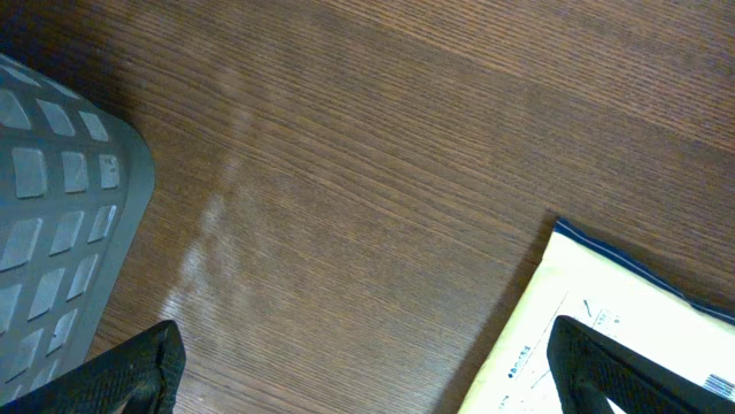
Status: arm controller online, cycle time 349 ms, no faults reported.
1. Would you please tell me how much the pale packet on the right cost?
I'm sorry, but I can't tell the packet's price from the photo.
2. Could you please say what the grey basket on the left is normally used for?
Holding or storing items
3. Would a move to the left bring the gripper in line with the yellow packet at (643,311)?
No
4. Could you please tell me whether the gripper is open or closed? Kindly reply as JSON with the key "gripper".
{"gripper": "open"}
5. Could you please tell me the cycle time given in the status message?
349 ms
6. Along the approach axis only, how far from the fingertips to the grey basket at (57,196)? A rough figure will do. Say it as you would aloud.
Eight centimetres
